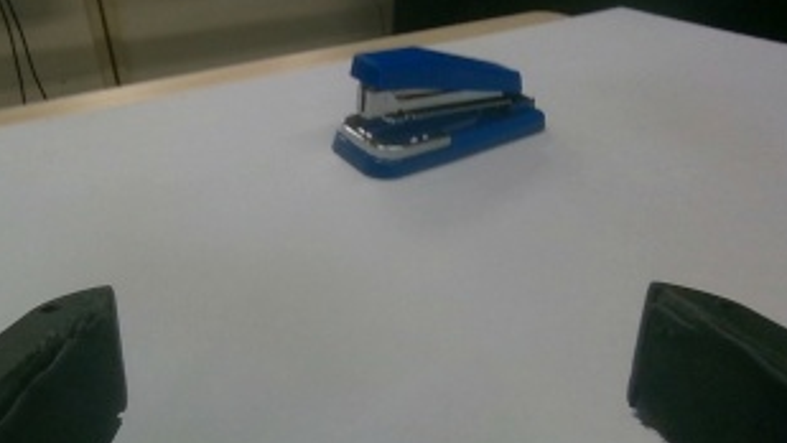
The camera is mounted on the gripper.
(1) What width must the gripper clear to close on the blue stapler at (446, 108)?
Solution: 6.1 cm
